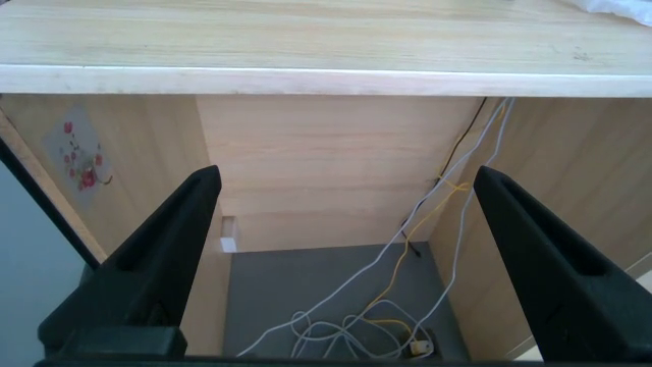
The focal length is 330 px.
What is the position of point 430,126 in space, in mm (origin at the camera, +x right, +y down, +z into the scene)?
(274, -171, 858)

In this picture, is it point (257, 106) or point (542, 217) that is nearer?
point (542, 217)

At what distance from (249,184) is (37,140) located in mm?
652

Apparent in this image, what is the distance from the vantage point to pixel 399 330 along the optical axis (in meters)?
1.048

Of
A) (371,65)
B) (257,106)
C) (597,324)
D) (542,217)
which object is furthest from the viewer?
(257,106)

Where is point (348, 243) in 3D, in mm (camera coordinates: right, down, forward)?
(92, 177, 1211)

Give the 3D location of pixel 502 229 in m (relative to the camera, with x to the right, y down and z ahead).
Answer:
(0.061, 0.012, 0.113)

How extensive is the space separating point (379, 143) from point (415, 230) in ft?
1.452

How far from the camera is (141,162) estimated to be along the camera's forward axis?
0.448m

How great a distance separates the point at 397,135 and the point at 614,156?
43.4cm

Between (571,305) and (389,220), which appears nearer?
(571,305)

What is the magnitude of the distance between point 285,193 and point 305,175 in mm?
85

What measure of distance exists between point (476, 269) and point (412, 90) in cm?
87.5

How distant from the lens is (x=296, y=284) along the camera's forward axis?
3.588 ft

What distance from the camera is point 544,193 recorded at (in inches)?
28.28

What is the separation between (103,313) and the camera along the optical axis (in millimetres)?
71

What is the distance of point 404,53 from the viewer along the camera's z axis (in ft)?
0.809

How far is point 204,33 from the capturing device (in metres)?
0.251

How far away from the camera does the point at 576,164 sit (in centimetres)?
64.3

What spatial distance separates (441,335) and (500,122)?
26.17 inches

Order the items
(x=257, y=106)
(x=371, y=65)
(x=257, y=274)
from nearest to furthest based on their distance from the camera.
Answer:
(x=371, y=65), (x=257, y=106), (x=257, y=274)

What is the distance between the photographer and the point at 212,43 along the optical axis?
241 mm

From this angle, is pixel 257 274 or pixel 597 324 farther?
pixel 257 274
